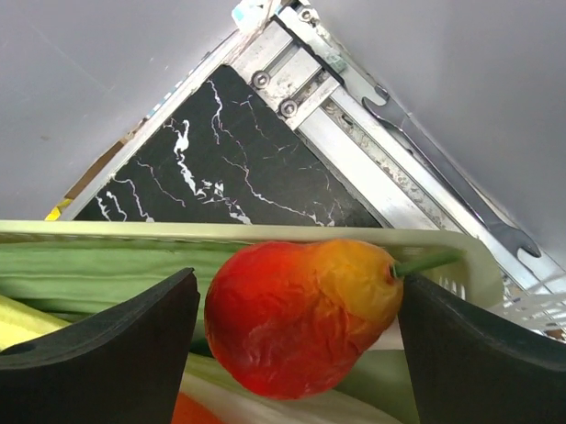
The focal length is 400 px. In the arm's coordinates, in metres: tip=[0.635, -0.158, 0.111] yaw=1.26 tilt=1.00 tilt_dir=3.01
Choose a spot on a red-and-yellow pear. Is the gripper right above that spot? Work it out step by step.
Red-and-yellow pear: pixel (301, 303)
Where the gripper would land: (296, 275)
Gap right in the picture ~ 0.010 m
Gap up in the picture ~ -0.007 m
Picture right, in the arm's axes = (cos(yaw), sin(yaw)) = (cos(1.26), sin(1.26)) = (0.306, 0.952)
Picture up, in the arm's axes = (-sin(yaw), cos(yaw)) = (-0.952, 0.306)
Move = gap right * picture right + gap up * picture up = 0.010 * (0.306, 0.952) + (-0.007) * (-0.952, 0.306) = (0.010, 0.007) m
Goal = tip + move = (0.635, -0.158) + (0.010, 0.007) = (0.645, -0.151) m
Length of the move = sqrt(0.010**2 + 0.007**2) = 0.012 m
Lined up (within 0.02 m)? 0.012 < 0.02, so yes
